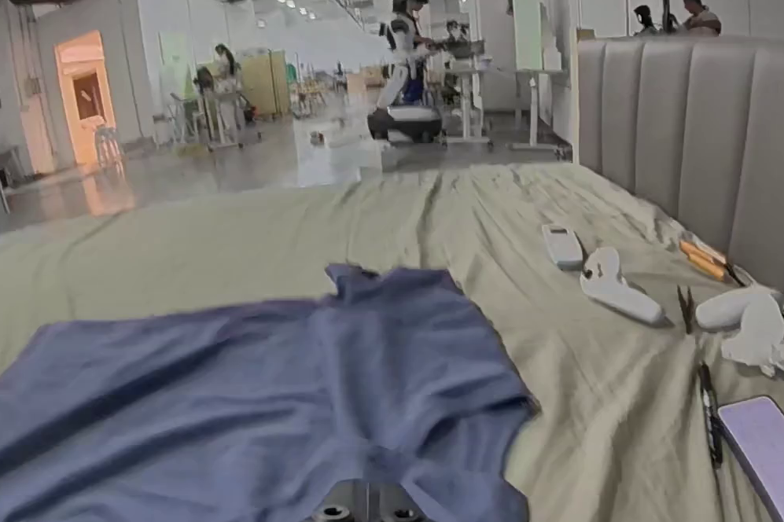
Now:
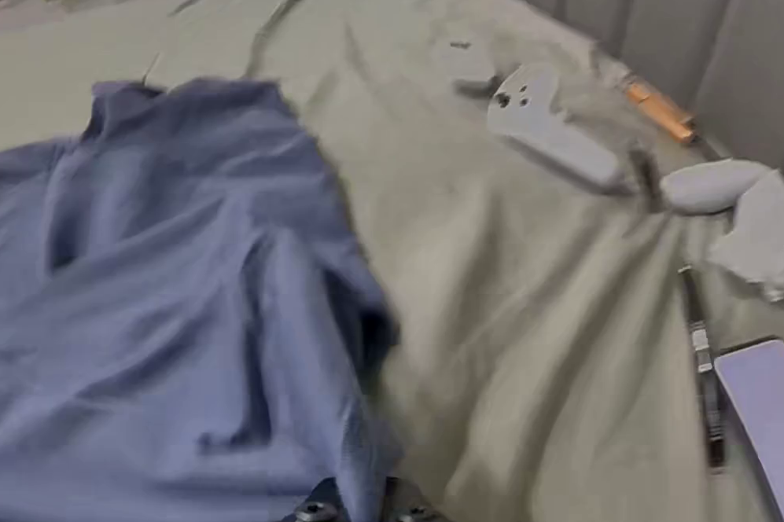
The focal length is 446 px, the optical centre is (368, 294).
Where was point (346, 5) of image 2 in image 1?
[472, 197]
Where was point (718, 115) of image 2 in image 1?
[742, 253]
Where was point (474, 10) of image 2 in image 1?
[567, 192]
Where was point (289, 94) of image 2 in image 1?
[454, 276]
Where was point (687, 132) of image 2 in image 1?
[723, 271]
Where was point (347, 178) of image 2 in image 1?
[498, 329]
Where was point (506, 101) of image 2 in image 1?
[589, 275]
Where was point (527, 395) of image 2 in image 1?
[603, 431]
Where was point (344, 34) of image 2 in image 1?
[477, 225]
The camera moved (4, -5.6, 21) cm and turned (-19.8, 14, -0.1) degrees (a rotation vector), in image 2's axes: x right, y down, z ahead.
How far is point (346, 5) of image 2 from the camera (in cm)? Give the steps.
Same point in image 1: (472, 197)
Lens distortion: too large to triangulate
Depth by eye: about 62.8 cm
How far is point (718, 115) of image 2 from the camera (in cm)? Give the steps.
Same point in image 1: (742, 253)
Lens distortion: too large to triangulate
Depth by eye: about 36.9 cm
